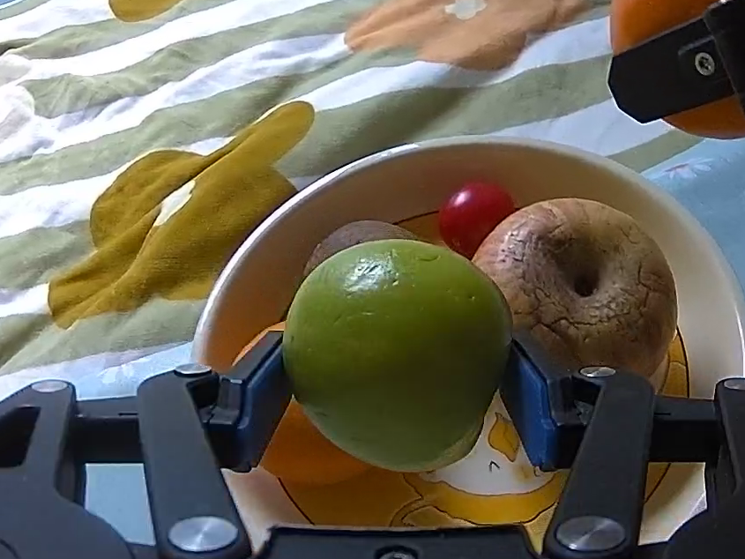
### If the only one of the green apple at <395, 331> and the red cherry tomato at <478, 207> left unmoved is the one nearest the lens, is the red cherry tomato at <478, 207> left unmoved?
(A) yes
(B) no
B

### To make 'the red cherry tomato at <478, 207> is ___ the camera than the green apple' false, which would you put in the blank, closer to or farther from?
(A) closer to
(B) farther from
A

### Rotate this image 180 degrees: would the red cherry tomato at <478, 207> then appear lower than the green apple?
(A) yes
(B) no
A

